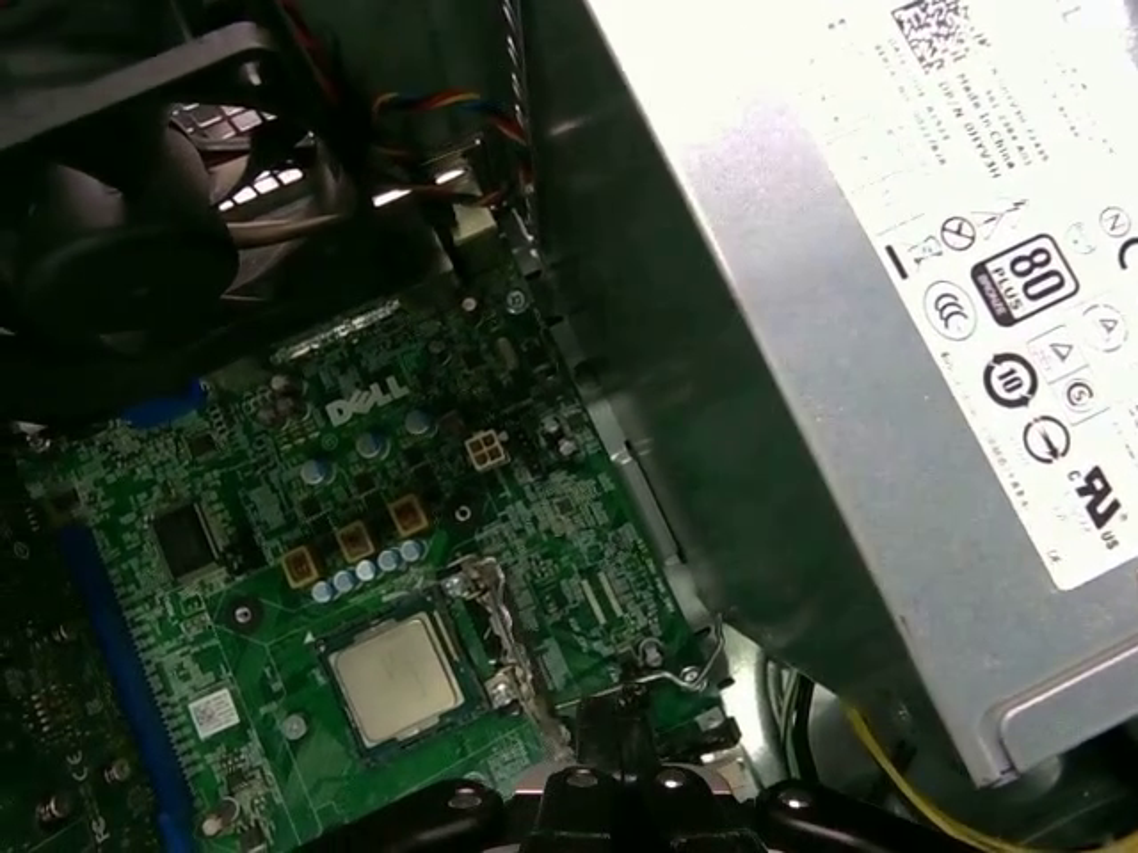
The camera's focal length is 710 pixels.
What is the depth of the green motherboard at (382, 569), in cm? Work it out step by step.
True size ≈ 15.9 cm
Edge pixels: (148, 678), (611, 463)
Size in the image = √((611 - 148)² + (678 - 463)²) = 510 px
Distance = focal length · true size / size in the image = 710 · 15.9 / 510 = 22.1 cm
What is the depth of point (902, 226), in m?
0.088
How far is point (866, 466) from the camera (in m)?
0.085
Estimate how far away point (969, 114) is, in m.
0.089
